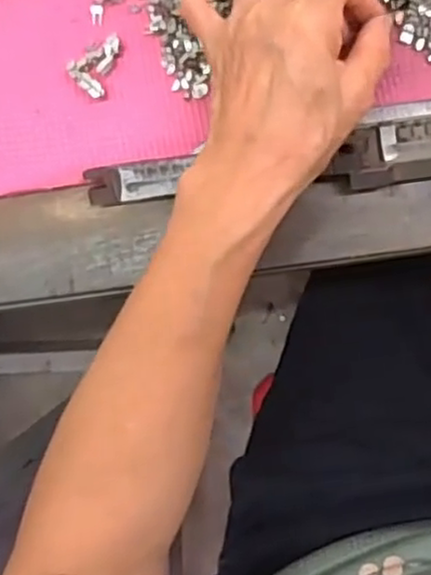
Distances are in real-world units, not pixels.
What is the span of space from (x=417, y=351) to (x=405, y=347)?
0.014 metres

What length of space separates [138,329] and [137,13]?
0.582ft

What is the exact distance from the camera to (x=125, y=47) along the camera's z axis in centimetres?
38.1

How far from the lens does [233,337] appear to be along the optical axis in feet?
3.599

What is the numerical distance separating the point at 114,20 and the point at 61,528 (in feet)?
0.836

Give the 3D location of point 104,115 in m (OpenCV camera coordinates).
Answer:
(-0.060, -0.095, 0.385)

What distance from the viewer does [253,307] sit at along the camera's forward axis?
1134mm

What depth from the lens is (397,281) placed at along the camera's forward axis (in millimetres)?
561

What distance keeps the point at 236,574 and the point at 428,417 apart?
180 mm

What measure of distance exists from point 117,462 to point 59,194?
15.0 centimetres

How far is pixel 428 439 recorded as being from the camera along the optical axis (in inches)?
21.83

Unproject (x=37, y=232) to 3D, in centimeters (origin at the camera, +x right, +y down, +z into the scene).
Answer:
(-9.6, -3.2, 40.3)

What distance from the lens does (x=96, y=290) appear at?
40.3 centimetres

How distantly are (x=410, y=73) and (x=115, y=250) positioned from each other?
0.620 feet

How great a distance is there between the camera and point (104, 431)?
13.22 inches

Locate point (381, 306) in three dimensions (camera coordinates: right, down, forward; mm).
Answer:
(133, 15, 554)

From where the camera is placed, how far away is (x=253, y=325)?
110.7 centimetres

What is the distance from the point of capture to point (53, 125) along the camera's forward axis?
391 millimetres
